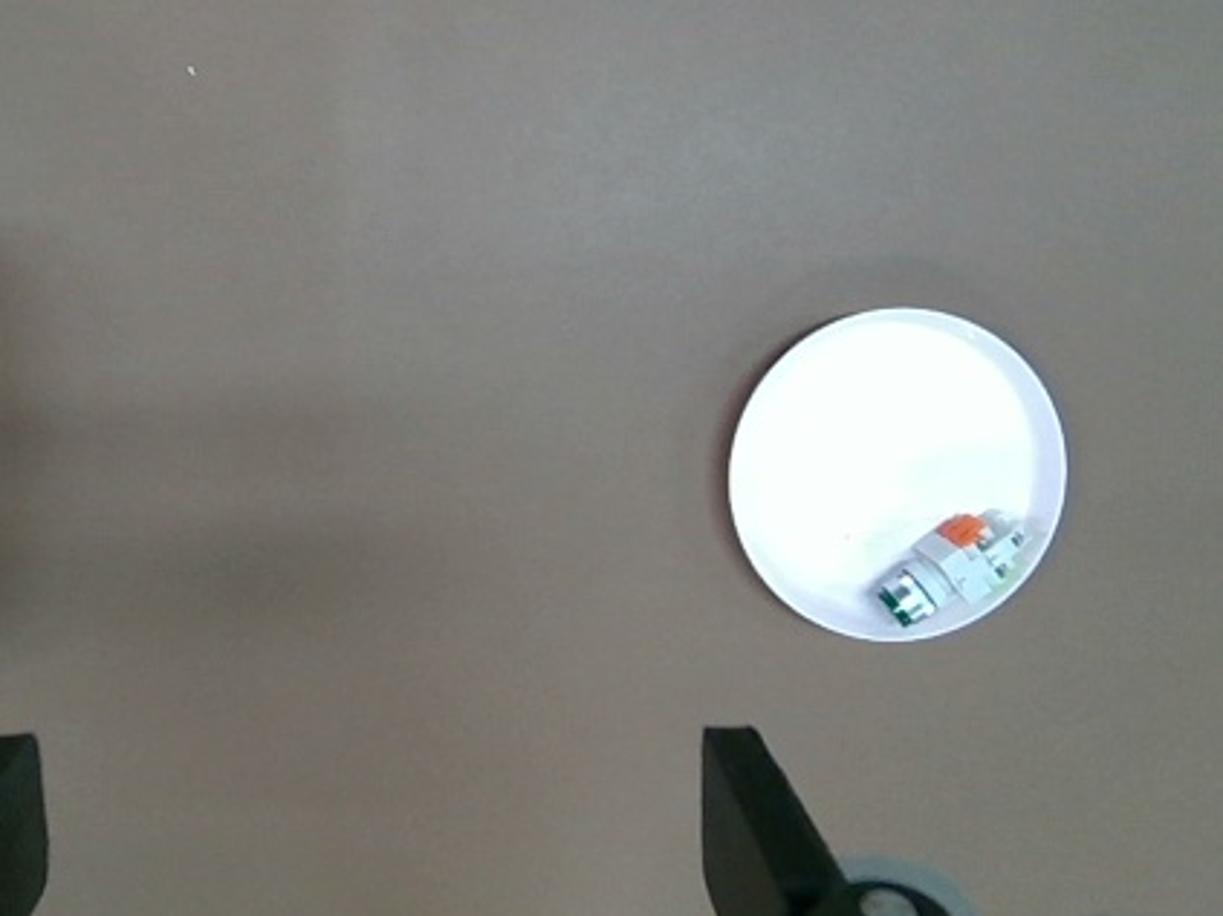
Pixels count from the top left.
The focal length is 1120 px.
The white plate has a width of 0.19 meters.
